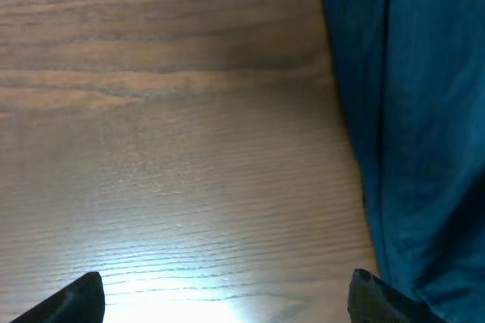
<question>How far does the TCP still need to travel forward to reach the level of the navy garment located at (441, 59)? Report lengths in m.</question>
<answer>0.200 m.</answer>
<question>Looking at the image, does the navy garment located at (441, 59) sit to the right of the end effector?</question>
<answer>Yes.</answer>
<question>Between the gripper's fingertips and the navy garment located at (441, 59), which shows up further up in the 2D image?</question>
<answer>The navy garment located at (441, 59).</answer>
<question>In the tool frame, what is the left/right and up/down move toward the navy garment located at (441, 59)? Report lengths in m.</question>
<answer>Right by 0.171 m, then up by 0.051 m.</answer>
